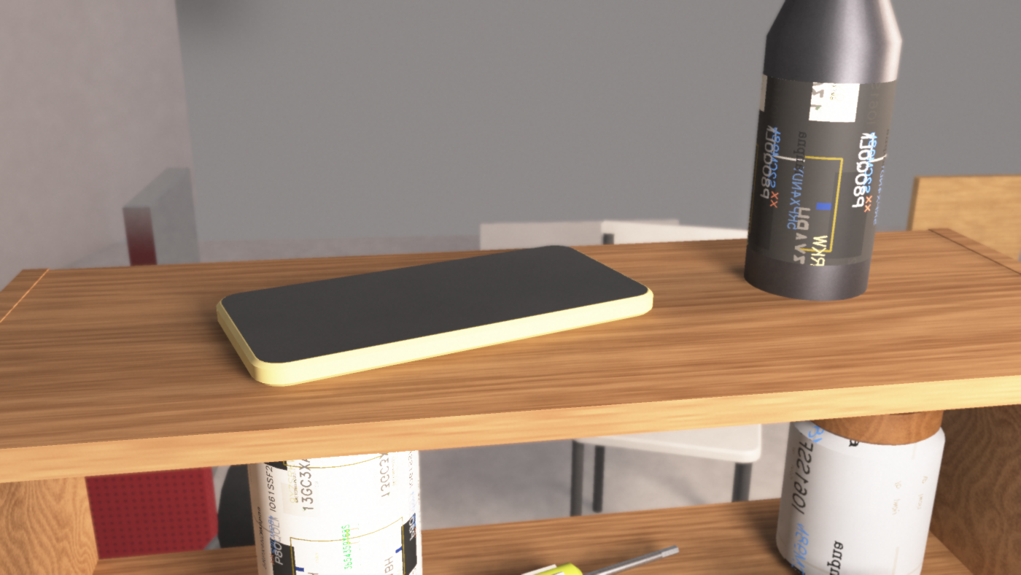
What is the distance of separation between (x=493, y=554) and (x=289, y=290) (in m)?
0.184

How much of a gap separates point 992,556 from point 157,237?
2.171 m

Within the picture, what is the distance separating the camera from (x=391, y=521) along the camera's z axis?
35.7 centimetres

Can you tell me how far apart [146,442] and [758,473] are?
9.153 ft

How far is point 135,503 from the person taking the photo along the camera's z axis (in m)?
2.260

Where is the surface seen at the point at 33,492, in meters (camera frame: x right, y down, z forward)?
(-0.192, 0.083, 0.380)

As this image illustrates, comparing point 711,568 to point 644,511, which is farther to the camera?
point 644,511

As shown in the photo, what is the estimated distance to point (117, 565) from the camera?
45.8 centimetres

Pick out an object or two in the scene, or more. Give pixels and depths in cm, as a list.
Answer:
- jar [860, 493]: 41.6 cm

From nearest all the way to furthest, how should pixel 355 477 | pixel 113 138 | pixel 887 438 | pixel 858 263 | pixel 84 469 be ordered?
pixel 84 469 → pixel 355 477 → pixel 858 263 → pixel 887 438 → pixel 113 138

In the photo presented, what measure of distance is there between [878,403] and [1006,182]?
3.206m

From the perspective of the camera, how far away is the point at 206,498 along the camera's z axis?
2.272 metres

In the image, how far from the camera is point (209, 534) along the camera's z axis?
7.568 feet

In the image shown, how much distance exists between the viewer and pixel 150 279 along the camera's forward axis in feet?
1.312

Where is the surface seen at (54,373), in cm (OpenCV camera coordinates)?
(-15.1, 2.9, 31.2)

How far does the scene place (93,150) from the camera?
4.840m

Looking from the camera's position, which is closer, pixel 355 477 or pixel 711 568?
pixel 355 477

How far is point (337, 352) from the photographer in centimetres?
30.9
